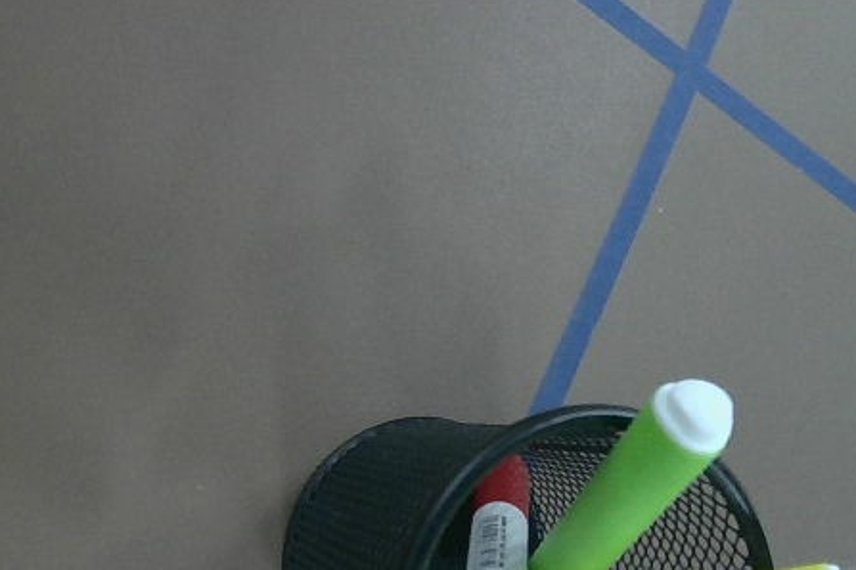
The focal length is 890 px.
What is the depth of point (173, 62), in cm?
24.5
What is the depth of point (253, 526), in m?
0.25
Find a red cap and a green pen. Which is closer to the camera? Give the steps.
Red cap: at (506, 484), depth ~ 20.7 cm
Green pen: at (673, 440), depth ~ 15.3 cm
Comparison: 15.3 < 20.7
Closer to the camera: green pen
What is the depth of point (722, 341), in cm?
31.2
